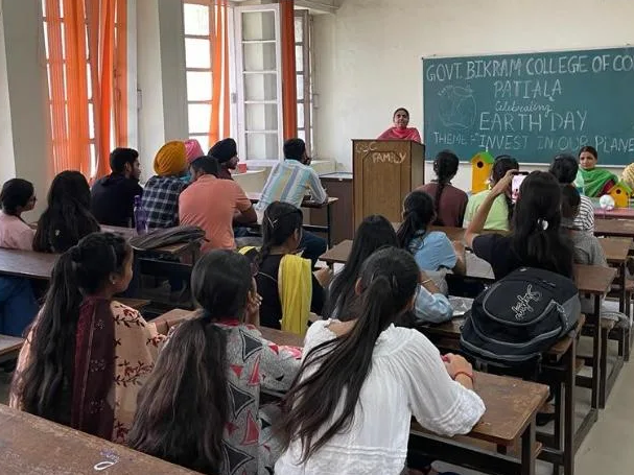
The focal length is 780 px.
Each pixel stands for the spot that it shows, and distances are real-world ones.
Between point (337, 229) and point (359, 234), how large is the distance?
486cm

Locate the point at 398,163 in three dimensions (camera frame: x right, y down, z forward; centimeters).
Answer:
(62, -57, 600)

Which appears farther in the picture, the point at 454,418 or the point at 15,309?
the point at 15,309

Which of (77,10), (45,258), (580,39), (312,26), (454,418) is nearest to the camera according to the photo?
(454,418)

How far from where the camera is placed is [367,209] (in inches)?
243

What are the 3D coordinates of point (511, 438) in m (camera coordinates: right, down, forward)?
(0.46, 0.48, 1.86)

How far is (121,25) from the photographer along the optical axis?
5.99 m

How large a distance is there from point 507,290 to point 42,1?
4.08 metres

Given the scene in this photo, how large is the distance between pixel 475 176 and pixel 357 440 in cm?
482

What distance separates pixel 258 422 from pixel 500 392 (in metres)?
0.69

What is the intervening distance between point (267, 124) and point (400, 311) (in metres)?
6.15

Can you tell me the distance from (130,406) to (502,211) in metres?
2.77

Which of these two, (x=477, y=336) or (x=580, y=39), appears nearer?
(x=477, y=336)

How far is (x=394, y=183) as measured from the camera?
6.04m

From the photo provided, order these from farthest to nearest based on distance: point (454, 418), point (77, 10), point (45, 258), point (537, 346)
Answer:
point (77, 10)
point (45, 258)
point (537, 346)
point (454, 418)

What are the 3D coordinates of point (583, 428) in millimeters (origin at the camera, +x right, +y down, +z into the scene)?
(1117, 802, 3284)

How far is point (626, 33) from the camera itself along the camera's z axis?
6.77 meters

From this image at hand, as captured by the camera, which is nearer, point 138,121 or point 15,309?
point 15,309

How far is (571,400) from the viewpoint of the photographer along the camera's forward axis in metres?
2.85

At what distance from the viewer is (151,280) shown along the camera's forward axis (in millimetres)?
5509

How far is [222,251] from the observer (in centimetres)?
200

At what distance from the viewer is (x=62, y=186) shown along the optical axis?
3.92 metres

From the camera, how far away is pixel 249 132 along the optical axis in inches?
307
